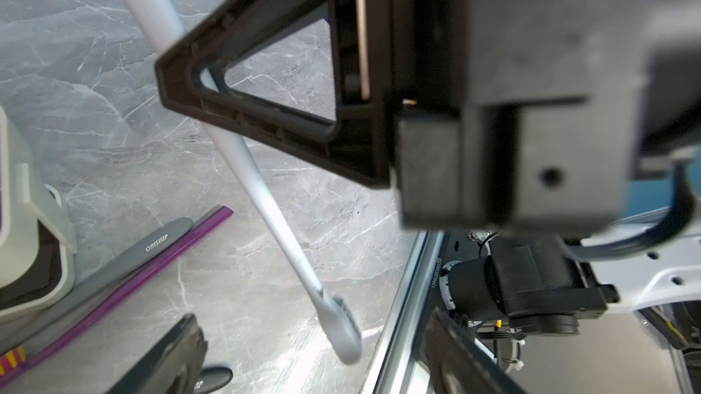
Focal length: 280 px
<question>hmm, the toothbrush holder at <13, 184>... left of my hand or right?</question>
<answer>left</answer>
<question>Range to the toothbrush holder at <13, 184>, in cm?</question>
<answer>12.6 centimeters</answer>
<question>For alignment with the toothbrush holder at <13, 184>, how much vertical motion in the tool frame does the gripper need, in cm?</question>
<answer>up 2.6 centimeters</answer>
